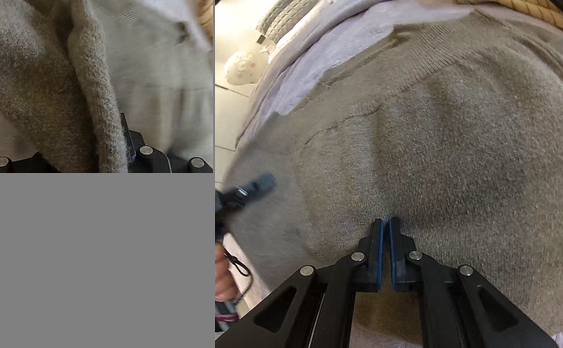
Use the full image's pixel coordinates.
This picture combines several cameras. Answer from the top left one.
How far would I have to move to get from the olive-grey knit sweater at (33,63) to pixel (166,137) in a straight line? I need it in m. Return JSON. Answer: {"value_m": 0.190}
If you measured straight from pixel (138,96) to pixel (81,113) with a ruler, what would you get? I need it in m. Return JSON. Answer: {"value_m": 0.122}
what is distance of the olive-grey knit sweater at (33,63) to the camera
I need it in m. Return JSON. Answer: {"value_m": 0.076}
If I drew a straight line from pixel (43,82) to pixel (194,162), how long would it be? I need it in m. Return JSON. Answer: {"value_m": 0.082}
